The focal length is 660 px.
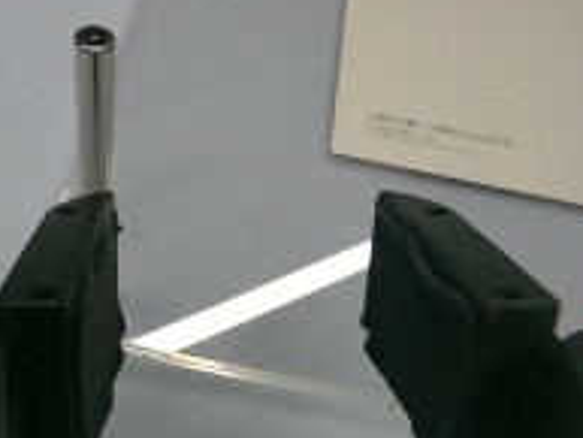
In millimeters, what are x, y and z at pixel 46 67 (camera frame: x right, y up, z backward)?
(-86, 53, -226)

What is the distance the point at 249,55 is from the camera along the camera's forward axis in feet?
0.844

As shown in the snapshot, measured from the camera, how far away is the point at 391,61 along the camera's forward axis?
0.271m

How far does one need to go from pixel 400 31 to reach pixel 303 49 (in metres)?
0.044

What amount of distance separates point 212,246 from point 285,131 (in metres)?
0.058

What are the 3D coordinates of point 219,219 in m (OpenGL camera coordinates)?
(-0.024, 0.000, -0.210)

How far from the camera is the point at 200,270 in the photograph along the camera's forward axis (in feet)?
0.648

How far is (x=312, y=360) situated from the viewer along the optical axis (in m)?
0.189

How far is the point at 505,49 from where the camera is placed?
0.289 m

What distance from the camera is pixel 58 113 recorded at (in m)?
0.215

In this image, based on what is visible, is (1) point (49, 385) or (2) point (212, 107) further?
(2) point (212, 107)

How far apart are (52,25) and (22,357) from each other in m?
0.194

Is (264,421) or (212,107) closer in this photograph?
(264,421)

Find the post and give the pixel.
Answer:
(95,110)

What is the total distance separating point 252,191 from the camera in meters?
0.220

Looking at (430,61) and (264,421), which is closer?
(264,421)

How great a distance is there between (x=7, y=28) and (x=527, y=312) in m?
0.216

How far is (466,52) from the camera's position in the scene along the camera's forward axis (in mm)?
283
